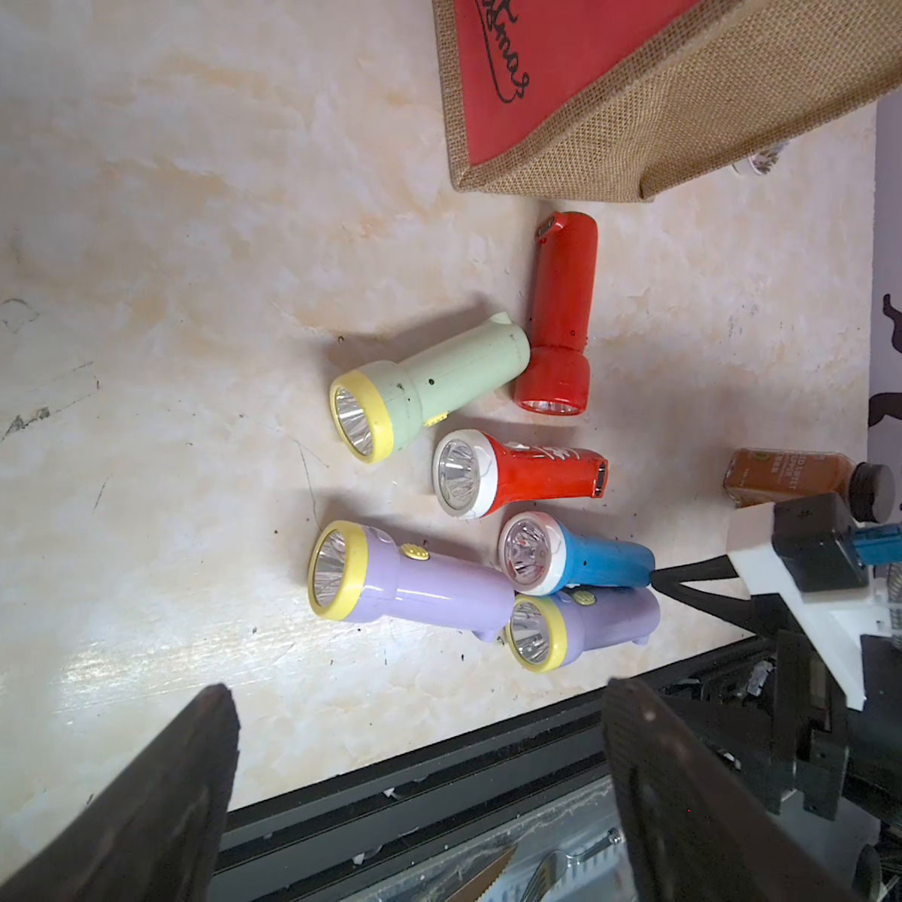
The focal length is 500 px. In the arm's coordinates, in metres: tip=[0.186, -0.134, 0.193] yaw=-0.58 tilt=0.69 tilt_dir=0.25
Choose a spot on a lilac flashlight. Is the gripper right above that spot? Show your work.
Lilac flashlight: pixel (372, 577)
Going straight down, the gripper lands at: (241, 546)
Gap right in the picture ≈ 0.053 m
Gap up in the picture ≈ -0.012 m
Picture right, in the arm's axes = (cos(yaw), sin(yaw)) = (cos(-0.58), sin(-0.58)) = (0.836, -0.548)
Picture up, in the arm's axes = (-sin(yaw), cos(yaw)) = (0.548, 0.836)
Move = gap right × picture right + gap up × picture up = 0.053 × (0.836, -0.548) + (-0.012) × (0.548, 0.836) = (0.038, -0.039) m
Target = tip + move = (0.186, -0.134) + (0.038, -0.039) = (0.224, -0.173) m
Distance to move = √(0.038² + (-0.039)²) = 0.054 m
Lined up (within 0.02 m)? 0.054 ≥ 0.02, so no
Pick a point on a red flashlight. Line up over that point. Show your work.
Red flashlight: pixel (552, 386)
Going straight down, the gripper lands at: (241, 546)
Gap right in the picture ≈ 0.175 m
Gap up in the picture ≈ 0.080 m
Picture right, in the arm's axes = (cos(yaw), sin(yaw)) = (cos(-0.58), sin(-0.58)) = (0.836, -0.548)
Picture up, in the arm's axes = (-sin(yaw), cos(yaw)) = (0.548, 0.836)
Move = gap right × picture right + gap up × picture up = 0.175 × (0.836, -0.548) + 0.080 × (0.548, 0.836) = (0.190, -0.029) m
Target = tip + move = (0.186, -0.134) + (0.190, -0.029) = (0.376, -0.163) m
Distance to move = √(0.190² + (-0.029)²) = 0.192 m
Lined up before moving (within 0.02 m)? 0.192 ≥ 0.02, so no
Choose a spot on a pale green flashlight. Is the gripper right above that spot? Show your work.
Pale green flashlight: pixel (387, 399)
Going straight down, the gripper lands at: (241, 546)
Gap right in the picture ≈ 0.059 m
Gap up in the picture ≈ 0.069 m
Picture right, in the arm's axes = (cos(yaw), sin(yaw)) = (cos(-0.58), sin(-0.58)) = (0.836, -0.548)
Picture up, in the arm's axes = (-sin(yaw), cos(yaw)) = (0.548, 0.836)
Move = gap right × picture right + gap up × picture up = 0.059 × (0.836, -0.548) + 0.069 × (0.548, 0.836) = (0.087, 0.025) m
Target = tip + move = (0.186, -0.134) + (0.087, 0.025) = (0.273, -0.109) m
Distance to move = √(0.087² + 0.025²) = 0.091 m
Lined up (within 0.02 m)? 0.091 ≥ 0.02, so no
